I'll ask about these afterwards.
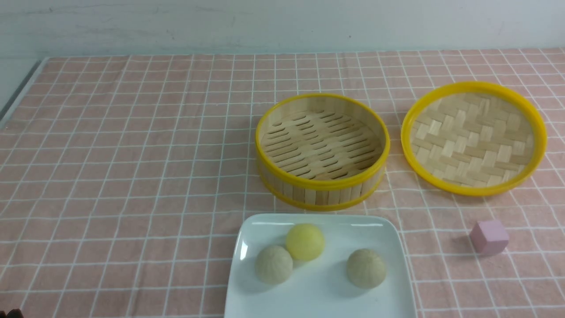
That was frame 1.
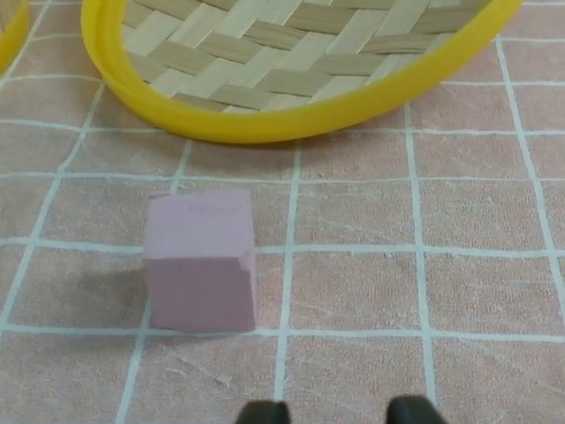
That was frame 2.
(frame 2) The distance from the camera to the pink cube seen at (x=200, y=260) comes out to 269 mm.
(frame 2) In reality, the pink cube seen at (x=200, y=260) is 35 mm wide.
